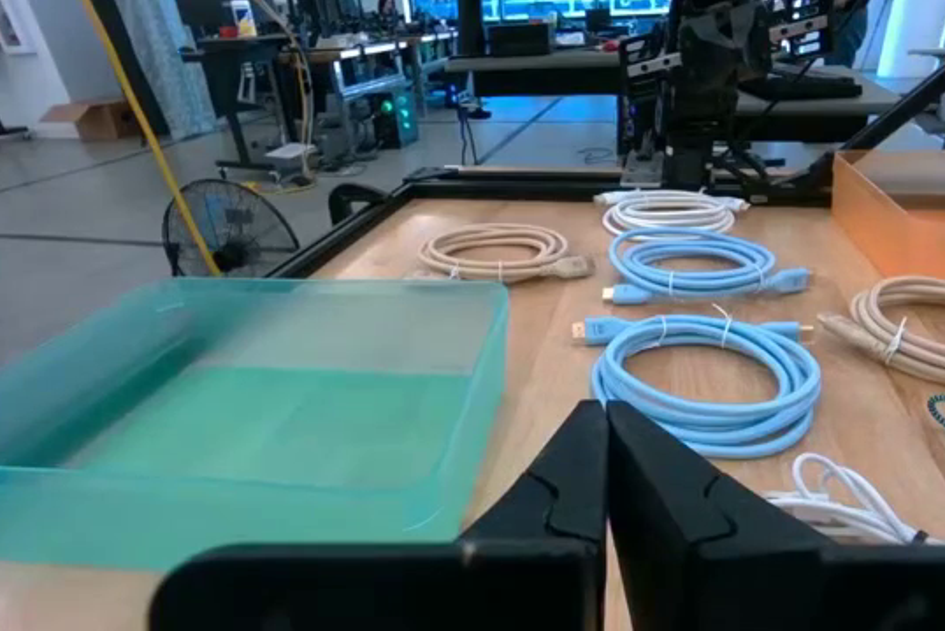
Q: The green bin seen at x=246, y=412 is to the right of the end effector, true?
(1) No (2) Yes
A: (1) No
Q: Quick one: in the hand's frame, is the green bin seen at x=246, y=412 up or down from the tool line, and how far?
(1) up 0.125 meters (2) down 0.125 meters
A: (2) down 0.125 meters
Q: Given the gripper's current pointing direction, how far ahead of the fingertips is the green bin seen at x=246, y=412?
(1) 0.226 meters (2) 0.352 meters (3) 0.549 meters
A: (1) 0.226 meters
